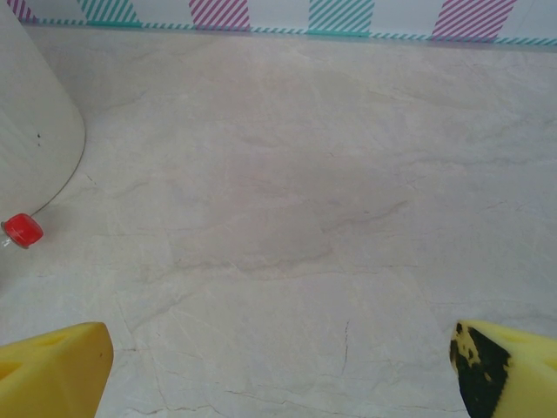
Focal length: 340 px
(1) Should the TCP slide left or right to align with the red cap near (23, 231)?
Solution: Left
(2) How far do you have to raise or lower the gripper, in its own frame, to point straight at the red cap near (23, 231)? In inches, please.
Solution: 3.3 in down
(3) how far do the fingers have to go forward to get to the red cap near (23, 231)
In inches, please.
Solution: 8.0 in
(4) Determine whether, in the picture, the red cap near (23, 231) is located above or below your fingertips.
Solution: Above
